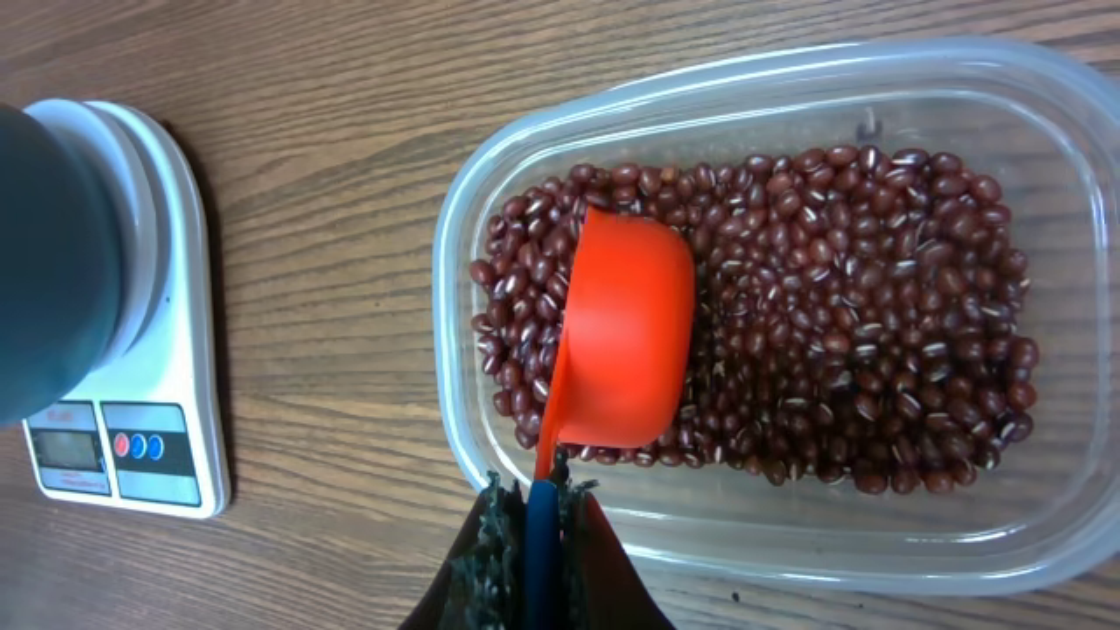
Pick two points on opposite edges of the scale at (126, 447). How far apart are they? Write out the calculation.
Actual size ≈ 21.4 cm
Edges: (126, 107), (126, 508)
Apparent size = 508 - 107 = 401 px
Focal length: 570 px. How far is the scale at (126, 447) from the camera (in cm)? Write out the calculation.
Depth = focal length * actual size / apparent size = 570 * 21.4 / 401 = 30.4 cm
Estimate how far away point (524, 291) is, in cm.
17.1
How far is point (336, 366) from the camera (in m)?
0.27
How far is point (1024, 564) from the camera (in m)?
0.11
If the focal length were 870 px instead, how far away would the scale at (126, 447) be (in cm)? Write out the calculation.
Depth = focal length * actual size / apparent size = 870 * 21.4 / 401 = 46.4 cm
